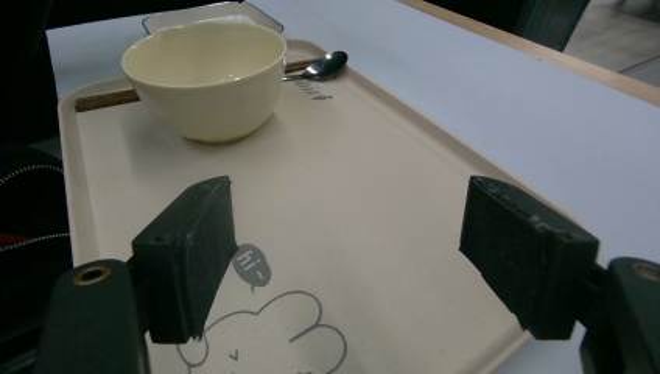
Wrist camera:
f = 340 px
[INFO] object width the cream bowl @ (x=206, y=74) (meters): 0.10
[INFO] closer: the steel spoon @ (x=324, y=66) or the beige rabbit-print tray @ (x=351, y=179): beige rabbit-print tray
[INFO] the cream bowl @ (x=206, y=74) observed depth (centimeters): 31
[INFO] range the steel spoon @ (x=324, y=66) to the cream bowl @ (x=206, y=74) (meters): 0.12
